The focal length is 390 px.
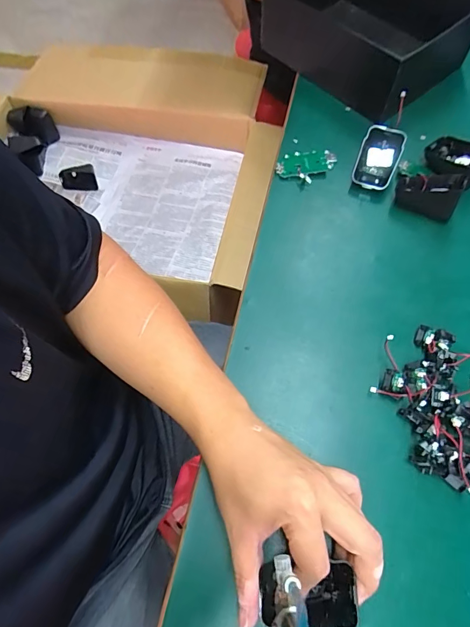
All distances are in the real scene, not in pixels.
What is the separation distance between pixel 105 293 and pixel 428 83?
0.51m

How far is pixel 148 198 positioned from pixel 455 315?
576 mm

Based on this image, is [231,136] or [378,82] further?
[231,136]

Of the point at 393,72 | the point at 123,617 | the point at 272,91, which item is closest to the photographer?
the point at 123,617

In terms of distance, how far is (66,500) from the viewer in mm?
325

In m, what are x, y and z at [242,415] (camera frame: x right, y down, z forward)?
(0.006, 0.086, 0.325)

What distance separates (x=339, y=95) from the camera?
529mm

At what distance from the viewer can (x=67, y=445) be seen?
0.33 metres

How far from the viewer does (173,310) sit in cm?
37.5

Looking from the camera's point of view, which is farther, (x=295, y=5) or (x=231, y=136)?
(x=231, y=136)

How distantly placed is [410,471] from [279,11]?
22.28 inches

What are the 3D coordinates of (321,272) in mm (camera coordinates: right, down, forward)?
(96, -45, 431)

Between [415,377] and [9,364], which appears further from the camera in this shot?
[415,377]

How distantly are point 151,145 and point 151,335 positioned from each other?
571 millimetres

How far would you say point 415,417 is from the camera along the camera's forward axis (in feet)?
1.13

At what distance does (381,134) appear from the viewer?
45.0cm

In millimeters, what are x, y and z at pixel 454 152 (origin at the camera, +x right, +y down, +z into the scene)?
(260, -190, 469)

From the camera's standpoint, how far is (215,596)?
1.038ft

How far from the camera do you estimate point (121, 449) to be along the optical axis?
1.345ft

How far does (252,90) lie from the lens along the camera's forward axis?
802mm

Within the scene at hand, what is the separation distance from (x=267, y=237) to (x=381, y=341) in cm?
17.2

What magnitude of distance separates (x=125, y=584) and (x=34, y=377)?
298 mm

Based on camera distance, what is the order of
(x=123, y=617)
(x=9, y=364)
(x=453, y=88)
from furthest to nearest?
(x=453, y=88), (x=123, y=617), (x=9, y=364)
